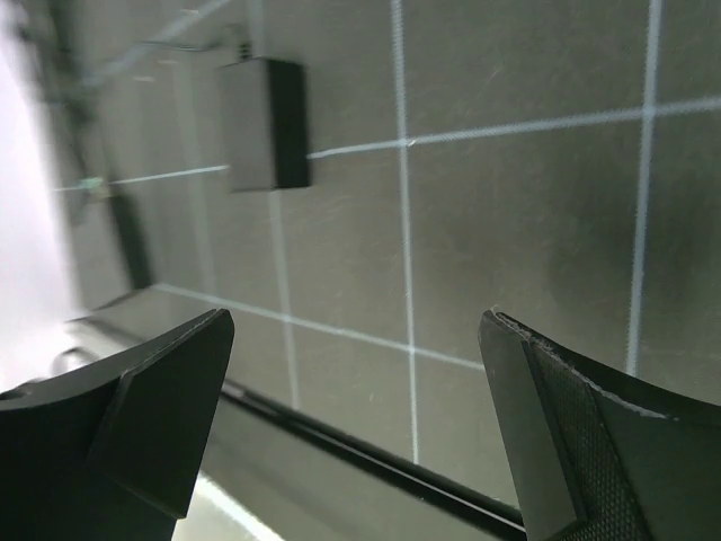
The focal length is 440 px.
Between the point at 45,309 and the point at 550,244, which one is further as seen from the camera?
the point at 45,309

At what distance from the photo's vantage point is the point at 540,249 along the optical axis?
181 mm

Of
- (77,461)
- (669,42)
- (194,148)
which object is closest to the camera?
(77,461)

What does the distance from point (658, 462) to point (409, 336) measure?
175mm

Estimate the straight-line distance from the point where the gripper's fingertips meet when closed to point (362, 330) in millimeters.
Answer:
111

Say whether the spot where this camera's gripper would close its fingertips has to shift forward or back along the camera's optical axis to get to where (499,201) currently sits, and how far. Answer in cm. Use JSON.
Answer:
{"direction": "forward", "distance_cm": 3.9}

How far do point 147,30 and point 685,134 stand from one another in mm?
376

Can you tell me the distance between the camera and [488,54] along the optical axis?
0.177 meters

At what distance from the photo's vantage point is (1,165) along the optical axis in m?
0.625

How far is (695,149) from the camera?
140 mm

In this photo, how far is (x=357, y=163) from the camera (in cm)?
23.5

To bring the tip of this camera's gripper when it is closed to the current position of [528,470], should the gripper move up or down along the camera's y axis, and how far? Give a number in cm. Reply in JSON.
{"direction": "down", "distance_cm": 3.2}

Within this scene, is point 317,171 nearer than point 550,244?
No

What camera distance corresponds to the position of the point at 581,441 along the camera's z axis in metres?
0.084

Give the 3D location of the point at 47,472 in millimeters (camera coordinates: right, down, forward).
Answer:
(-46, 30, 64)

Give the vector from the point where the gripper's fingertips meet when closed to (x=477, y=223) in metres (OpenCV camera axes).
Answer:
(0.054, -0.039, 0.048)

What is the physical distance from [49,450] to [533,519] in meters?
0.103

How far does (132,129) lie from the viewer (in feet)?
1.317

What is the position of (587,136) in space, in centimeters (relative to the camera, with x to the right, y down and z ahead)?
(8.3, -4.9, 16.1)

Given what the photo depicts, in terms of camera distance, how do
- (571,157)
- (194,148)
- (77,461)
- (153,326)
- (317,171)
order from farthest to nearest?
1. (153,326)
2. (194,148)
3. (317,171)
4. (571,157)
5. (77,461)

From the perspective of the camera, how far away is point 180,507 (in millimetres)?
111

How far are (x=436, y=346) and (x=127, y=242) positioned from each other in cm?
34.7

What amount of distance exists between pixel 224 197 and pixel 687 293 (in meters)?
0.281

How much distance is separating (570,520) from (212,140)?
31.2 centimetres

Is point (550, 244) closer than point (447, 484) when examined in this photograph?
Yes

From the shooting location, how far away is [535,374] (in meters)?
0.106

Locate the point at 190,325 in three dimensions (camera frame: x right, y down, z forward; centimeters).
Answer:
(-4.9, 1.6, 12.7)
